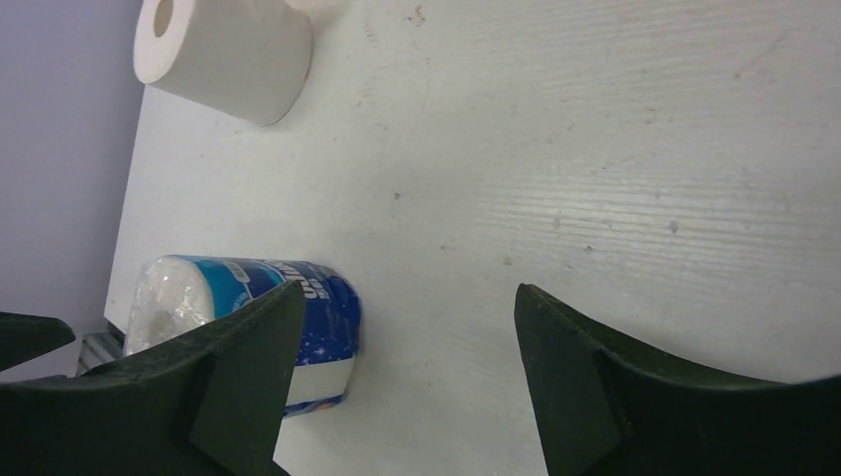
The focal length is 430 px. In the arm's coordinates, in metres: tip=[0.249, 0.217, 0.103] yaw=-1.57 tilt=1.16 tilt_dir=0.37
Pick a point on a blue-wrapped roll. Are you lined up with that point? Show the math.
Blue-wrapped roll: at (238, 283)
Going straight down, the gripper lands at: (530, 295)
Error right in the image ≈ -0.130 m
Error up in the image ≈ 0.006 m
Image right, in the arm's axes = (cos(yaw), sin(yaw)) = (cos(-1.57), sin(-1.57)) = (0.001, -1.000)
Image up, in the arm's axes = (-sin(yaw), cos(yaw)) = (1.000, 0.001)
Move = error right * image right + error up * image up = -0.130 * (0.001, -1.000) + 0.006 * (1.000, 0.001) = (0.006, 0.130) m
New position = tip + move = (0.249, 0.217) + (0.006, 0.130) = (0.255, 0.347) m
Distance to move = sqrt(0.006^2 + 0.130^2) = 0.130 m
Lined up (within 0.02 m)? 0.130 >= 0.02, so no
